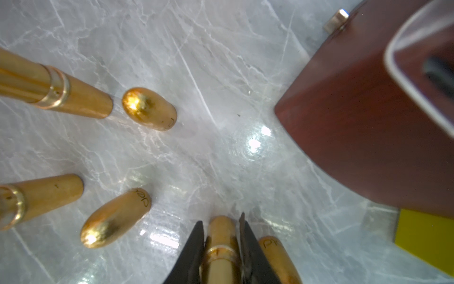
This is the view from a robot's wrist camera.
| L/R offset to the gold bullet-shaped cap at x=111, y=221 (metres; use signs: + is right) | -0.05 |
